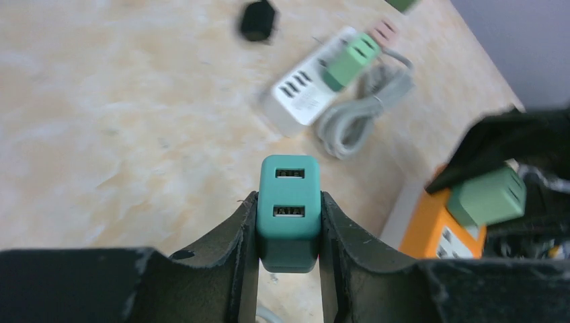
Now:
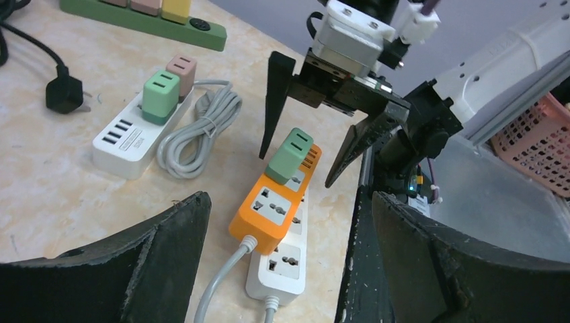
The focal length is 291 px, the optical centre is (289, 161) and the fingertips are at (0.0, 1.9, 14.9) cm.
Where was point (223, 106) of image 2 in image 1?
[400, 93]
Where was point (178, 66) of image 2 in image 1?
[381, 34]
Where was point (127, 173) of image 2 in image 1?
[288, 130]
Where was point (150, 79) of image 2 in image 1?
[352, 41]
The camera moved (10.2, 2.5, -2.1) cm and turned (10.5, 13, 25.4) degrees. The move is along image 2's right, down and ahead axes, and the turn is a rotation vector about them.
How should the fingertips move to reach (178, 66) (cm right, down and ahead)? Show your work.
Match in image 1: (381, 34)
Lens distortion: small
Without the rotation = (381, 34) rotated by (-10.5, -13, -25.4) degrees = (264, 84)
Parallax in x = 264 - 178 = 86 px
Pixels from centre = 264 - 289 = -25 px
Depth = (focal length * move right - pixels from centre * move ahead) / parallax = (291 * 10.2 - (-25) * (-2.1)) / 86 = (2968.2 - 52.5) / 86 = 2915.7 / 86 = 33.9 cm
Right of the camera = (x - centre x) * depth / focal length = (178 - 289) * 33.9 / 291 = -12.9 cm
Down from the camera = (y - centre y) * depth / focal length = (66 - 161) * 33.9 / 291 = -11.1 cm
From the fingertips = (right, down, depth) - fingertips = (-12.9, -11.1, 33.9) - (0.0, 1.9, 14.9) = (-12.9, -13.0, 19.0) cm
Between the fingers? no
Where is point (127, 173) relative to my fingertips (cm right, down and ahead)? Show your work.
Match in image 1: (288, 130)
Lens distortion: small
Without the rotation = (288, 130) rotated by (-10.5, -13, -25.4) degrees = (221, 200)
Parallax in x = 221 - 127 = 94 px
Pixels from centre = 221 - 289 = -68 px
Depth = (focal length * move right - pixels from centre * move ahead) / parallax = (291 * 10.2 - (-68) * (-2.1)) / 94 = (2968.2 - 142.8) / 94 = 2825.4 / 94 = 30.1 cm
Right of the camera = (x - centre x) * depth / focal length = (127 - 289) * 30.1 / 291 = -16.8 cm
Down from the camera = (y - centre y) * depth / focal length = (173 - 161) * 30.1 / 291 = 1.2 cm
From the fingertips = (right, down, depth) - fingertips = (-16.8, 1.2, 30.1) - (0.0, 1.9, 14.9) = (-16.8, -0.7, 15.2) cm
Between the fingers? no
